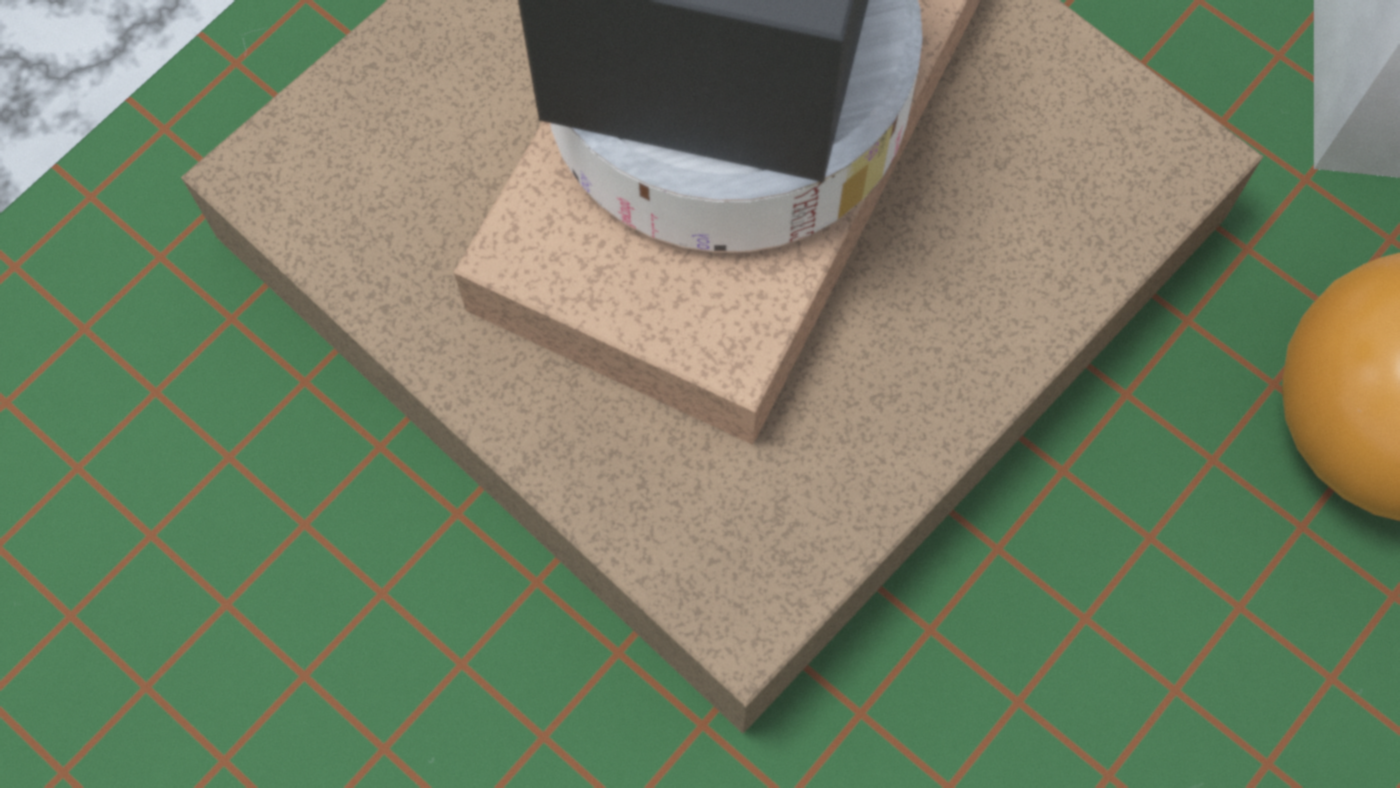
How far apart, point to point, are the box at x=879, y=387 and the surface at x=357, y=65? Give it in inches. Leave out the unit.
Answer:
6.1
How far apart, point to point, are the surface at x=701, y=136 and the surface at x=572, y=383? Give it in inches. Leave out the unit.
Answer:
3.2
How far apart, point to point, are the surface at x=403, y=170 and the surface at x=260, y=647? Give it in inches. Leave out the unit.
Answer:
4.8
